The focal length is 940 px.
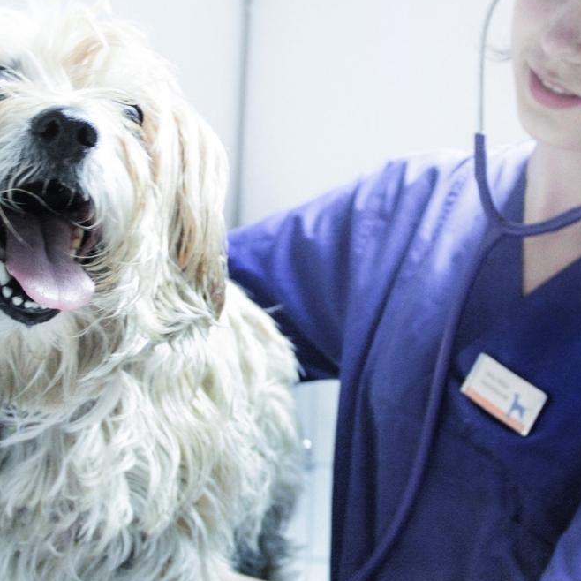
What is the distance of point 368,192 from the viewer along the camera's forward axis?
1182mm

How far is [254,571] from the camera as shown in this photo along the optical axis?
1.18 meters

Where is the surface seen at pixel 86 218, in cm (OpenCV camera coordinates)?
(-16, -6, 75)

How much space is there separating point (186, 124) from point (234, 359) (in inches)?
9.8

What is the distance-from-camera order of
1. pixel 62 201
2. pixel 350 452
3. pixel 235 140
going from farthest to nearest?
pixel 235 140, pixel 350 452, pixel 62 201

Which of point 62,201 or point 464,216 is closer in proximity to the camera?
point 62,201

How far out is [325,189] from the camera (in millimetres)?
1462

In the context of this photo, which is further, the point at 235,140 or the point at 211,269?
the point at 235,140

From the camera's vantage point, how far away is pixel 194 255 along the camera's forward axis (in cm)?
84

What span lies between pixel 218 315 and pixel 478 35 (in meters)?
0.84

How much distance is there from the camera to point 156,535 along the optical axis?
90 cm

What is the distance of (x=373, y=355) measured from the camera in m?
1.07

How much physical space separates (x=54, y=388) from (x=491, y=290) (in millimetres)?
479

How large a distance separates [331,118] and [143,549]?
0.85 meters

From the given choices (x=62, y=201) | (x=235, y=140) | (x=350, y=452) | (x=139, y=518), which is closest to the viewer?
(x=62, y=201)

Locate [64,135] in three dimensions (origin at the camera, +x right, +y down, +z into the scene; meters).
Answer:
(-0.17, -0.12, 0.71)

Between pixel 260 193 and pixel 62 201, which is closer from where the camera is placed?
pixel 62 201

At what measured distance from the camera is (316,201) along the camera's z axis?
3.93ft

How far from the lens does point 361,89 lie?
158cm

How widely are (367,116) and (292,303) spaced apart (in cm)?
53

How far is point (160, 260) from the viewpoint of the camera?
0.81 meters

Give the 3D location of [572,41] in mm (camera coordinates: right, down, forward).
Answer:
(283, -250, 928)

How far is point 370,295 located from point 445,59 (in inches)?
26.2
